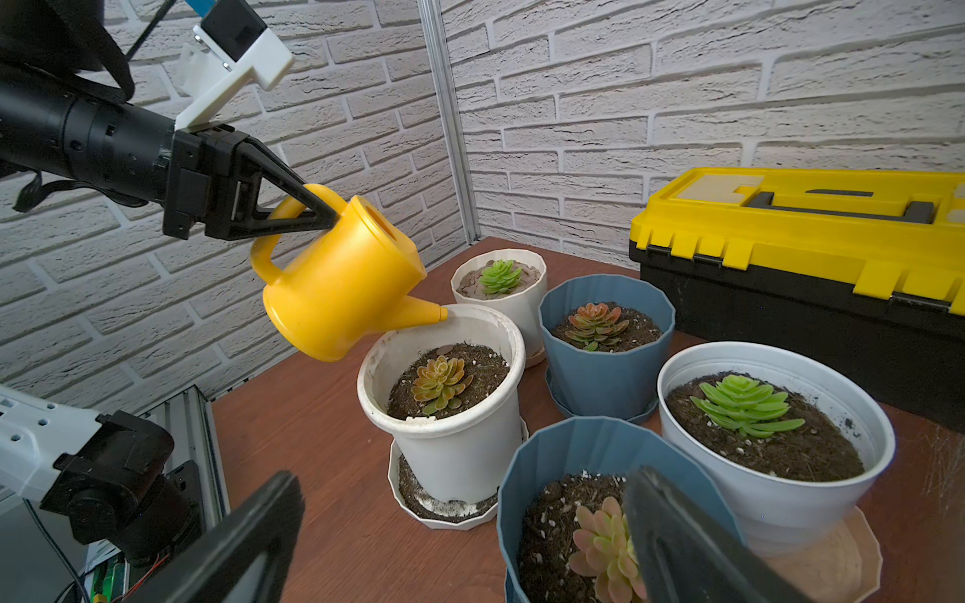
How far must the arm move sideways so the gripper is aligned with the white pot at <785, 511>? Answer in mm. Answer in JSON. Count right as positive. -> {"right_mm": 200}
How far must the arm move sideways so the gripper is aligned with the succulent at <742, 403>? Answer in mm. Answer in JSON. Use signs: + is right. -> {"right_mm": 211}
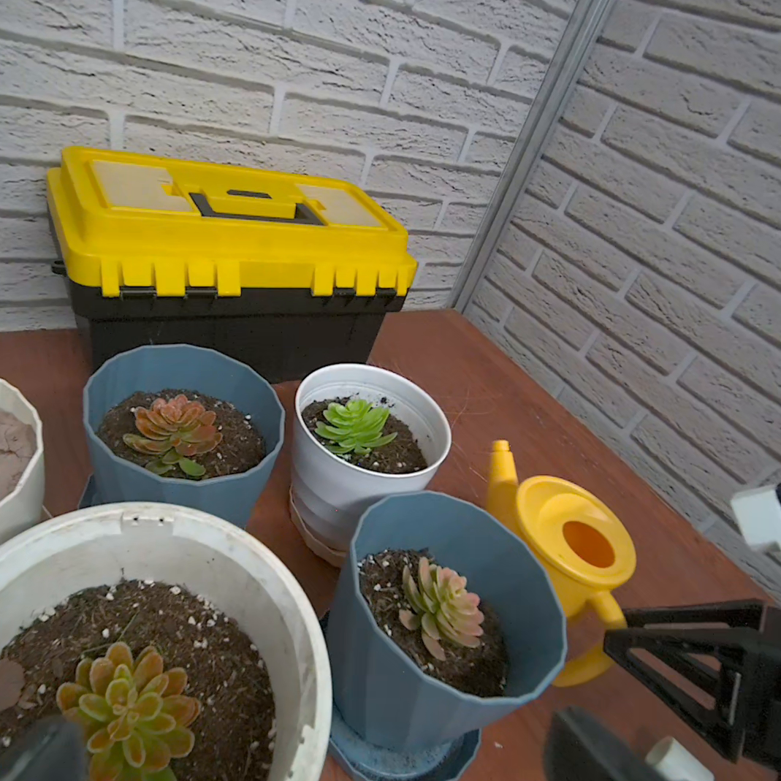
How far must the arm move sideways so the gripper is aligned with the toolbox at <264, 266>? Answer in mm. Answer in JSON. Count right as positive. -> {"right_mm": -52}
